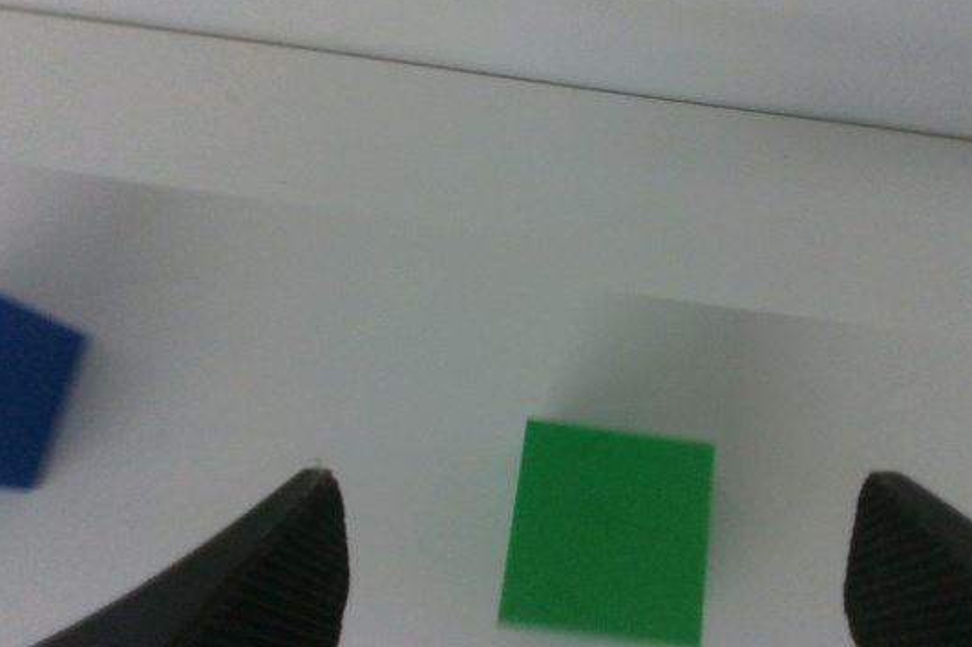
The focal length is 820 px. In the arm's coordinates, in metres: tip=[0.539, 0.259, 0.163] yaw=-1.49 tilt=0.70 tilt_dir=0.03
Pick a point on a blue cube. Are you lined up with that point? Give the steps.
Blue cube: at (17, 392)
Where the gripper would land, going straight down: (556, 579)
Offset right in the image ≈ -0.154 m
Offset up in the image ≈ 0.052 m
Image right, in the arm's axes = (cos(yaw), sin(yaw)) = (cos(-1.49), sin(-1.49)) = (0.081, -0.997)
Image up, in the arm's axes = (-sin(yaw), cos(yaw)) = (0.997, 0.081)
Move = offset right × image right + offset up × image up = -0.154 × (0.081, -0.997) + 0.052 × (0.997, 0.081) = (0.039, 0.158) m
Target = tip + move = (0.539, 0.259) + (0.039, 0.158) = (0.578, 0.417) m
Distance to move = √(0.039² + 0.158²) = 0.163 m
Lined up (within 0.02 m)? 0.163 ≥ 0.02, so no
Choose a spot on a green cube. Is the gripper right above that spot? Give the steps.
Green cube: at (609, 530)
Where the gripper would land, going straight down: (556, 579)
Offset right in the image ≈ 0.014 m
Offset up in the image ≈ 0.012 m
Image right, in the arm's axes = (cos(yaw), sin(yaw)) = (cos(-1.49), sin(-1.49)) = (0.081, -0.997)
Image up, in the arm's axes = (-sin(yaw), cos(yaw)) = (0.997, 0.081)
Move = offset right × image right + offset up × image up = 0.014 × (0.081, -0.997) + 0.012 × (0.997, 0.081) = (0.013, -0.013) m
Target = tip + move = (0.539, 0.259) + (0.013, -0.013) = (0.552, 0.246) m
Distance to move = √(0.013² + (-0.013)²) = 0.018 m
Lined up (within 0.02 m)? 0.018 < 0.02, so yes
